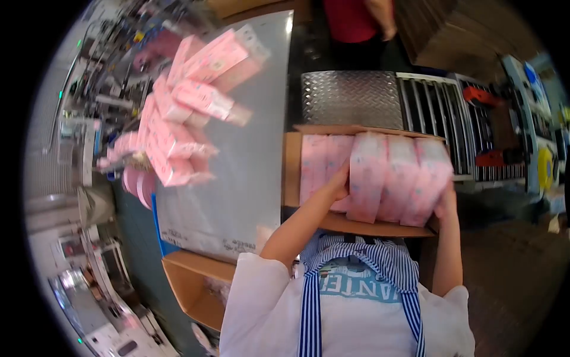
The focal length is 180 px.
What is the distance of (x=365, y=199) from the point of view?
0.466 meters

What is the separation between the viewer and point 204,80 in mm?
564

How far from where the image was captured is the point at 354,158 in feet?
1.330

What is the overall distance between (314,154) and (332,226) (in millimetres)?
235

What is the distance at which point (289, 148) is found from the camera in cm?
59.8

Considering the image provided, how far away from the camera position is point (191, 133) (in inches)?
26.13

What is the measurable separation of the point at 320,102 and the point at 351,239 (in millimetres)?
658

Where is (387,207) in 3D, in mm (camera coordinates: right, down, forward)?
(258, 67, 505)

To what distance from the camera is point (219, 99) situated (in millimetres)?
503

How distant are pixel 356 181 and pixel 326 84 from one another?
612mm

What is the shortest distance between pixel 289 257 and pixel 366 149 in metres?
0.293

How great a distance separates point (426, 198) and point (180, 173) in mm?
806

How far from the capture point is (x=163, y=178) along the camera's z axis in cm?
54.0

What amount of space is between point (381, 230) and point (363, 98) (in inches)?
24.73

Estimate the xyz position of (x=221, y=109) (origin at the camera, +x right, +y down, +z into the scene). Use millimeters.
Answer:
(-276, -260, 547)

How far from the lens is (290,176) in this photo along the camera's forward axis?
0.618 m

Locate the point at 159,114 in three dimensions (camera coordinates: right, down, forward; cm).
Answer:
(-57.0, -28.3, 52.4)

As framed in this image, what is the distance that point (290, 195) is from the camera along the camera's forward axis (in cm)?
62.8
